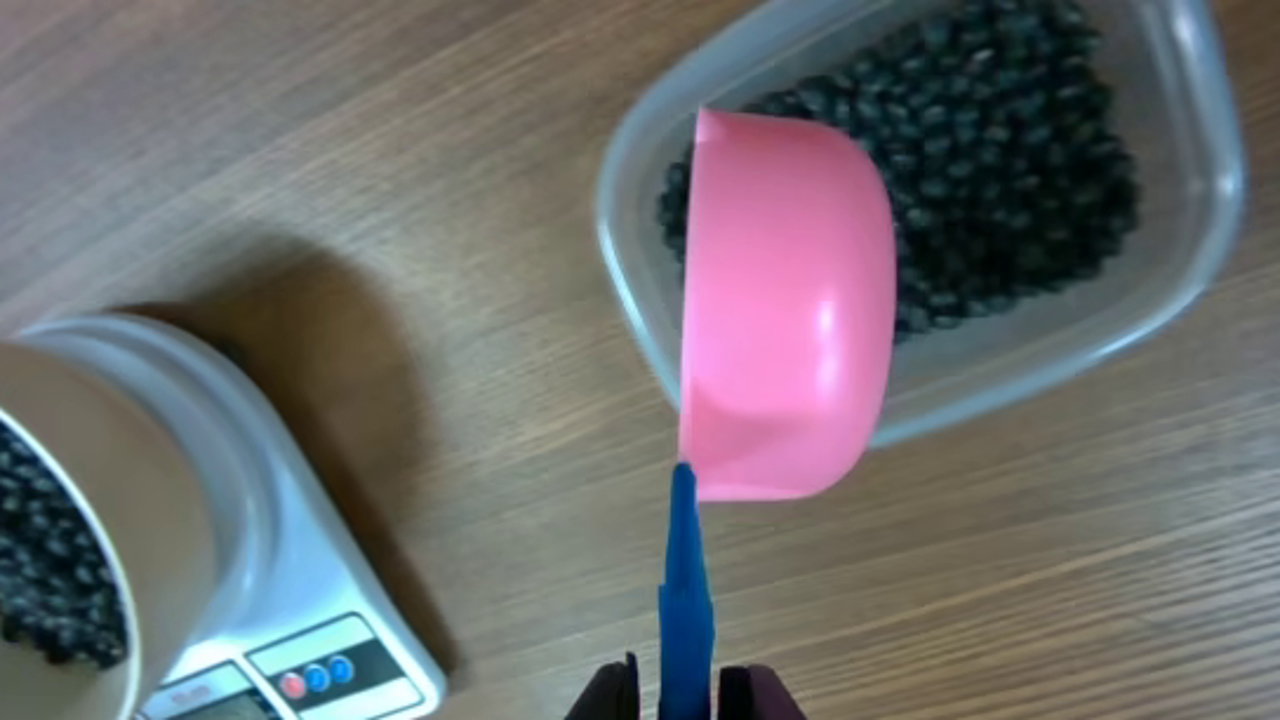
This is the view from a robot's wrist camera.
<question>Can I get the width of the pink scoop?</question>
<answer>0.040 metres</answer>
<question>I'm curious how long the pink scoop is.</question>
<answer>0.076 metres</answer>
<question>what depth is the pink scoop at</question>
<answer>0.142 metres</answer>
